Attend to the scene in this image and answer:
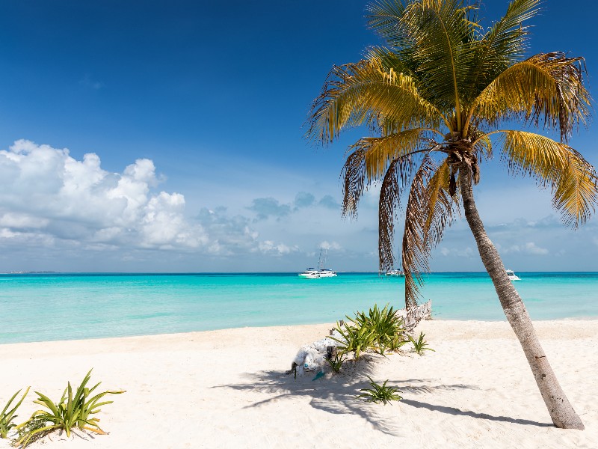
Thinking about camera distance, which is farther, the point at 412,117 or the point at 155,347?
the point at 155,347

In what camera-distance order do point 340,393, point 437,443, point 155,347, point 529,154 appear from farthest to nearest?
point 155,347 > point 340,393 > point 529,154 > point 437,443

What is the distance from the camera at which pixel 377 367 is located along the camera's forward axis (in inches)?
316

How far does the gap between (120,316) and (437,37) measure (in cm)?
2266

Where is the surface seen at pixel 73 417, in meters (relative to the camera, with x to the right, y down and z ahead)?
(-2.94, 2.52, 4.69)

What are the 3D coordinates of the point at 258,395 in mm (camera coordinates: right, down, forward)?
(-740, 3104, 6543)

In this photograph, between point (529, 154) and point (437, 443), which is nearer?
point (437, 443)

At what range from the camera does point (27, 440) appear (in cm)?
418

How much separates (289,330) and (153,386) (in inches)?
322

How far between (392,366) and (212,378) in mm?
4013

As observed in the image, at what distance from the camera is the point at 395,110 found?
5.56 m

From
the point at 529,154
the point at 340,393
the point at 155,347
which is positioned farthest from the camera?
the point at 155,347

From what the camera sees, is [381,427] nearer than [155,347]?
Yes

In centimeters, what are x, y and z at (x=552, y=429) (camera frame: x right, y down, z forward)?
(339, 274, 482)

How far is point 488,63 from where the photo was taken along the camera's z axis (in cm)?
527

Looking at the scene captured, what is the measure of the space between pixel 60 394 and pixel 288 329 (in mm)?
9360

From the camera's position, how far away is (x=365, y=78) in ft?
17.6

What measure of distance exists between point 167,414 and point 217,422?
90 centimetres

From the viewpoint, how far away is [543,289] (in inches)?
1748

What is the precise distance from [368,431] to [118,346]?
10811 mm

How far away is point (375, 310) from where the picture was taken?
32.3ft

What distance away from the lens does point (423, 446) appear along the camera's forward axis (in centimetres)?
448

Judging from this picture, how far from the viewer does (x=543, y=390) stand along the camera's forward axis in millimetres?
4902
